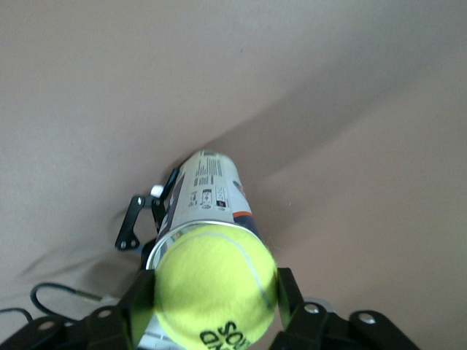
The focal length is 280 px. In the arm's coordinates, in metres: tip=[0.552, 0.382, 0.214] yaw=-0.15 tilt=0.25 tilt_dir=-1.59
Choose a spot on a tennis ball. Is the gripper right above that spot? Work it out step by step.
Tennis ball: pixel (215, 288)
Where the gripper would land: (216, 278)
Gap right in the picture ≈ 0.001 m
Gap up in the picture ≈ 0.021 m (measured parallel to the ground, though from here the point appears below the landing spot)
Picture right, in the arm's axes = (cos(yaw), sin(yaw)) = (cos(-0.15), sin(-0.15)) = (0.989, -0.149)
Picture up, in the arm's axes = (-sin(yaw), cos(yaw)) = (0.149, 0.989)
Move = gap right × picture right + gap up × picture up = 0.001 × (0.989, -0.149) + 0.021 × (0.149, 0.989) = (0.004, 0.021) m
New position = tip + move = (0.552, 0.382) + (0.004, 0.021) = (0.556, 0.403) m
Length of the move = √(0.004² + 0.021²) = 0.021 m
Lined up (within 0.02 m)? 0.021 ≥ 0.02, so no
